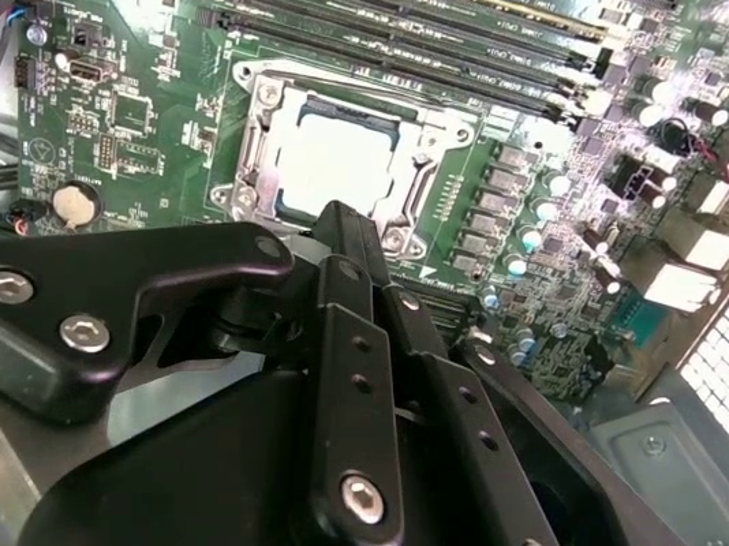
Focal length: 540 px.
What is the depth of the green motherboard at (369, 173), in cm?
23.5
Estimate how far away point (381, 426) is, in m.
0.074
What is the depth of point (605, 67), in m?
0.193
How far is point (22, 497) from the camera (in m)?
0.064
